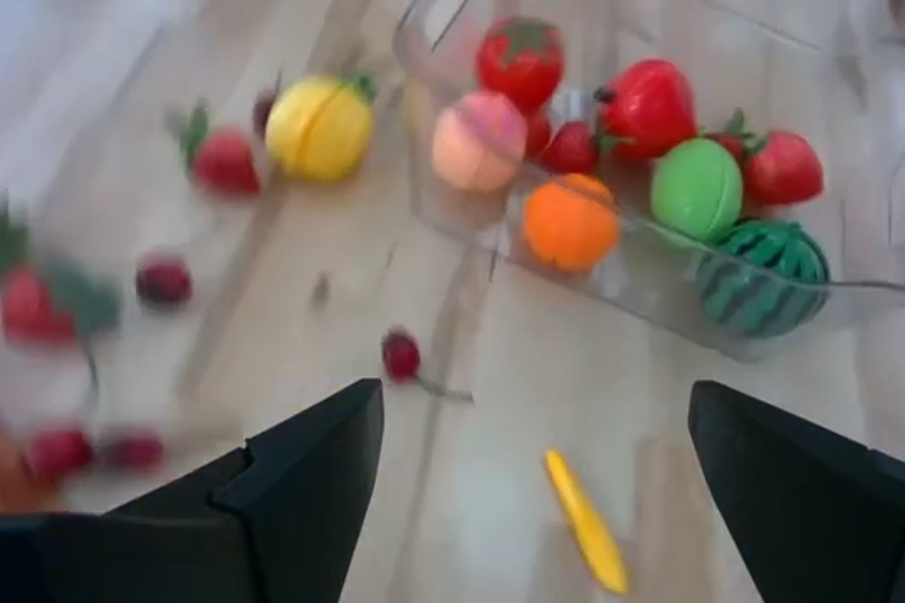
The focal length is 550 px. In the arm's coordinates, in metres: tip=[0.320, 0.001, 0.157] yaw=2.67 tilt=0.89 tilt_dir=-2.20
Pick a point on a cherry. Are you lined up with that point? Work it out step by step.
Cherry: at (57, 450)
Going straight down, the gripper lands at: (448, 524)
Gap right in the image ≈ -0.156 m
Gap up in the image ≈ 0.020 m
Image right, in the arm's axes = (cos(yaw), sin(yaw)) = (cos(2.67), sin(2.67)) = (-0.891, 0.454)
Image up, in the arm's axes = (-sin(yaw), cos(yaw)) = (-0.454, -0.891)
Move = gap right × image right + gap up × image up = -0.156 × (-0.891, 0.454) + 0.020 × (-0.454, -0.891) = (0.130, -0.089) m
New position = tip + move = (0.320, 0.001) + (0.130, -0.089) = (0.450, -0.088) m
Distance to move = √(0.130² + (-0.089)²) = 0.158 m
Lined up (within 0.02 m)? 0.158 ≥ 0.02, so no
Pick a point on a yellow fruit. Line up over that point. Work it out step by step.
Yellow fruit: at (319, 131)
Going straight down, the gripper lands at: (448, 524)
Gap right in the image ≈ -0.078 m
Gap up in the image ≈ 0.179 m
Image right, in the arm's axes = (cos(yaw), sin(yaw)) = (cos(2.67), sin(2.67)) = (-0.891, 0.454)
Image up, in the arm's axes = (-sin(yaw), cos(yaw)) = (-0.454, -0.891)
Move = gap right × image right + gap up × image up = -0.078 × (-0.891, 0.454) + 0.179 × (-0.454, -0.891) = (-0.012, -0.195) m
New position = tip + move = (0.320, 0.001) + (-0.012, -0.195) = (0.308, -0.194) m
Distance to move = √((-0.012)² + (-0.195)²) = 0.195 m
Lined up before the move (within 0.02 m)? 0.195 ≥ 0.02, so no
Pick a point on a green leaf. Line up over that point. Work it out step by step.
Green leaf: at (84, 296)
Going straight down, the gripper lands at: (448, 524)
Gap right in the image ≈ -0.168 m
Gap up in the image ≈ 0.086 m
Image right, in the arm's axes = (cos(yaw), sin(yaw)) = (cos(2.67), sin(2.67)) = (-0.891, 0.454)
Image up, in the arm's axes = (-sin(yaw), cos(yaw)) = (-0.454, -0.891)
Move = gap right × image right + gap up × image up = -0.168 × (-0.891, 0.454) + 0.086 × (-0.454, -0.891) = (0.111, -0.153) m
New position = tip + move = (0.320, 0.001) + (0.111, -0.153) = (0.431, -0.152) m
Distance to move = √(0.111² + (-0.153)²) = 0.189 m
Lined up before the move (within 0.02 m)? 0.189 ≥ 0.02, so no
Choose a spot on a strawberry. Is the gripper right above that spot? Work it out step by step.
Strawberry: at (570, 157)
Going straight down, the gripper lands at: (448, 524)
Gap right in the image ≈ 0.060 m
Gap up in the image ≈ 0.197 m
Image right, in the arm's axes = (cos(yaw), sin(yaw)) = (cos(2.67), sin(2.67)) = (-0.891, 0.454)
Image up, in the arm's axes = (-sin(yaw), cos(yaw)) = (-0.454, -0.891)
Move = gap right × image right + gap up × image up = 0.060 × (-0.891, 0.454) + 0.197 × (-0.454, -0.891) = (-0.143, -0.148) m
New position = tip + move = (0.320, 0.001) + (-0.143, -0.148) = (0.177, -0.147) m
Distance to move = √((-0.143)² + (-0.148)²) = 0.206 m
Lined up (within 0.02 m)? 0.206 ≥ 0.02, so no
